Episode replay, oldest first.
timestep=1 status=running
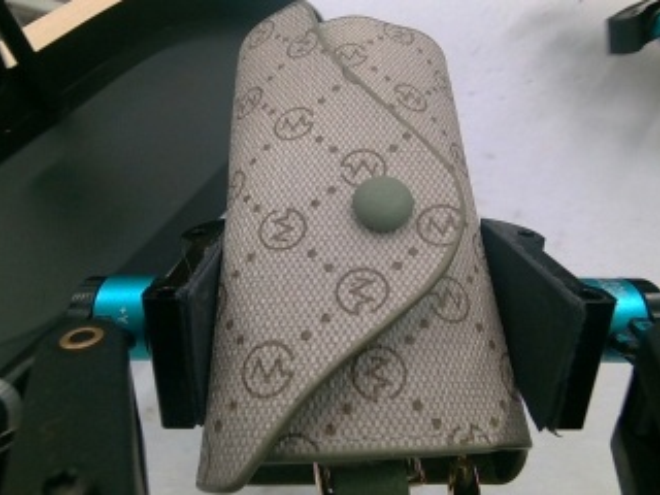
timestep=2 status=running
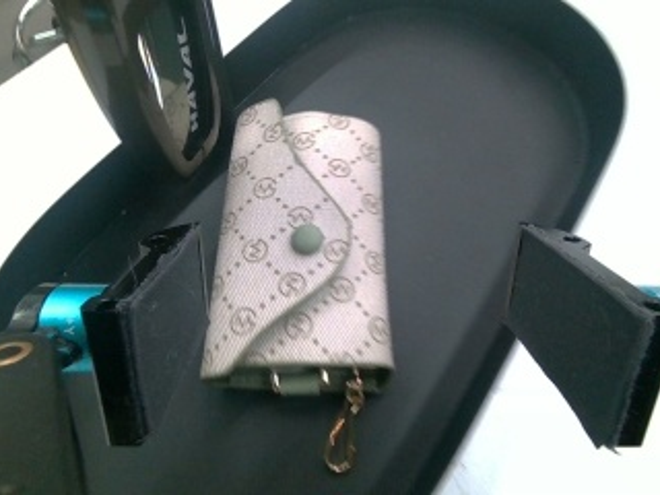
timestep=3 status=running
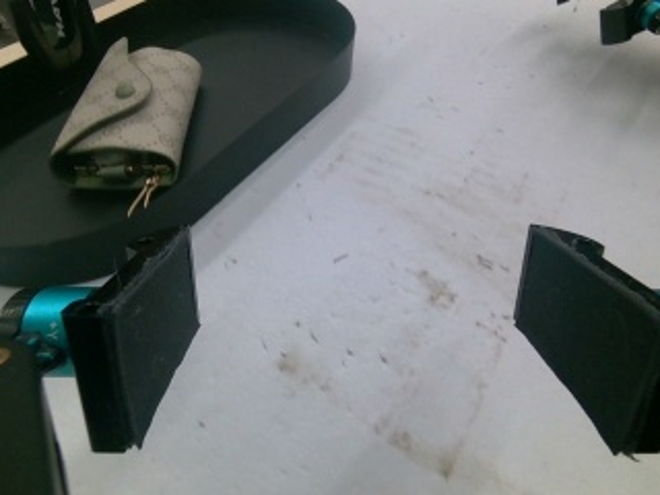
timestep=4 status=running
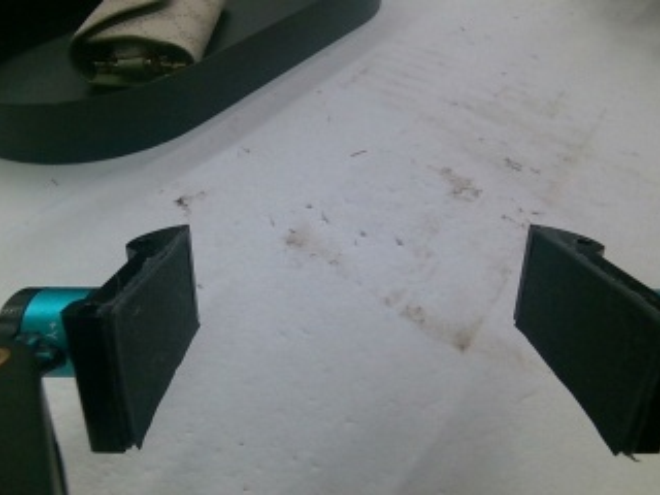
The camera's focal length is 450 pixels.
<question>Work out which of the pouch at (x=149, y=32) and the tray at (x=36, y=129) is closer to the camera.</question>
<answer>Going with the tray.</answer>
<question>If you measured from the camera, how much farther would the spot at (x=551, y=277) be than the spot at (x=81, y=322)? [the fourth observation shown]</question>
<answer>27 mm farther.</answer>
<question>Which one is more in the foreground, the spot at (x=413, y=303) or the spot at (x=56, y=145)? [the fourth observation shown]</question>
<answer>The spot at (x=413, y=303) is in front.</answer>
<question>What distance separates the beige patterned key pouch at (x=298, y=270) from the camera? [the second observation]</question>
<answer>About 138 mm from the camera.</answer>
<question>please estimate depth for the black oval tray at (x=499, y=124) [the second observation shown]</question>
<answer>The depth is 212 mm.</answer>
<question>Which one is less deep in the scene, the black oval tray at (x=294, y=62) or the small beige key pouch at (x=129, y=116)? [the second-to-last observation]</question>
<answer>Should be the small beige key pouch.</answer>
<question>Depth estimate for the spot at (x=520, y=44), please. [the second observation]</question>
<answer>Looks like 234 mm.</answer>
